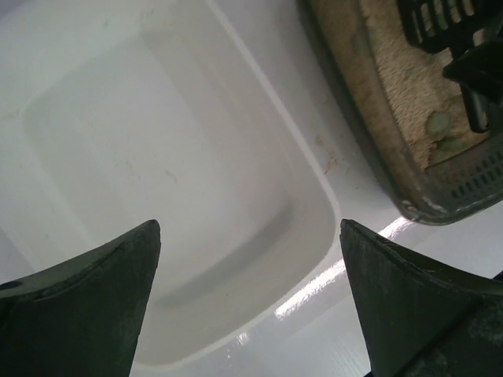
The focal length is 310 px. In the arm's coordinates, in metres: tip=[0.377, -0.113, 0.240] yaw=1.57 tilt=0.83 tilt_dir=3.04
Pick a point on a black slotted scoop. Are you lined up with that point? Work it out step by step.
Black slotted scoop: at (437, 25)
Going straight down, the gripper lands at: (232, 195)
Error right in the picture: about 0.221 m
Error up in the picture: about 0.184 m
Picture right, in the arm's axes = (cos(yaw), sin(yaw)) = (cos(1.57), sin(1.57)) = (0.001, 1.000)
Picture up, in the arm's axes = (-sin(yaw), cos(yaw)) = (-1.000, 0.001)
Move = error right * picture right + error up * picture up = 0.221 * (0.001, 1.000) + 0.184 * (-1.000, 0.001) = (-0.184, 0.221) m
New position = tip + move = (0.377, -0.113) + (-0.184, 0.221) = (0.193, 0.108) m
Length of the move = sqrt((-0.184)^2 + 0.221^2) = 0.288 m
Lined up (within 0.02 m)? 0.288 >= 0.02, so no
